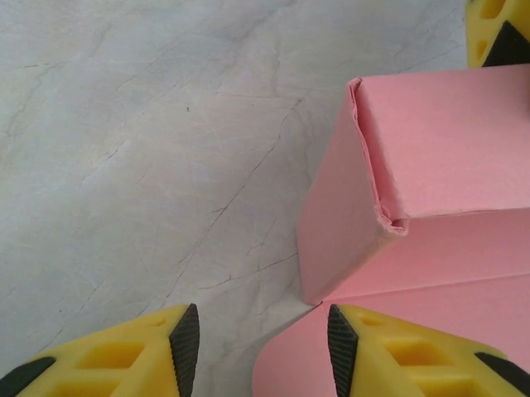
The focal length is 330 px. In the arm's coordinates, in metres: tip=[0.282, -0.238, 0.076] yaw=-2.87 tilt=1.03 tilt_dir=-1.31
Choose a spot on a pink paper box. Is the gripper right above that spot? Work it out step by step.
Pink paper box: pixel (418, 196)
Where the gripper would land: (261, 352)
Gap right in the picture: about 0.033 m
Gap up in the picture: about 0.018 m
Picture right, in the arm's axes = (cos(yaw), sin(yaw)) = (cos(-2.87), sin(-2.87)) = (-0.963, -0.268)
Picture up, in the arm's axes = (-sin(yaw), cos(yaw)) = (0.268, -0.963)
Move = gap right * picture right + gap up * picture up = 0.033 * (-0.963, -0.268) + 0.018 * (0.268, -0.963) = (-0.027, -0.026) m
Target = tip + move = (0.282, -0.238) + (-0.027, -0.026) = (0.255, -0.264) m
Length of the move = sqrt((-0.027)^2 + (-0.026)^2) = 0.037 m
Lined up (within 0.02 m)? 0.037 >= 0.02, so no
